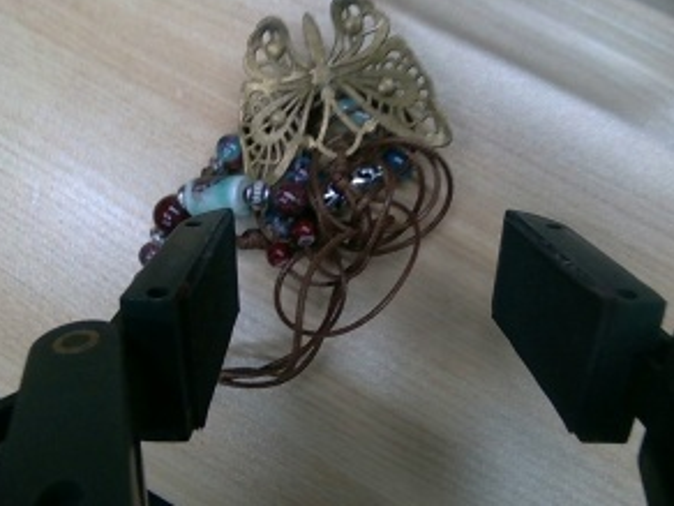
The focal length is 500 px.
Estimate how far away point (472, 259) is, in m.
0.12
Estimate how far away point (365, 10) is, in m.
0.11
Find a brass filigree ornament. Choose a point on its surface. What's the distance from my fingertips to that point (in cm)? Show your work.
Where the fingertips would meet: at (366, 257), depth ≈ 11.2 cm
Brass filigree ornament: at (321, 95), depth ≈ 11.0 cm
Ahead = object depth - fingertip depth = 11.0 - 11.2 = -0.2 cm
Right of the fingertips ≈ -1.0 cm
Down from the fingertips ≈ -3.6 cm
Straight-line distance = sqrt(ahead^2 + right^2 + down^2) = sqrt((-0.2)^2 + (-1.0)^2 + (-3.6)^2) = 3.7 cm
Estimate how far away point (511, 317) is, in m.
0.09
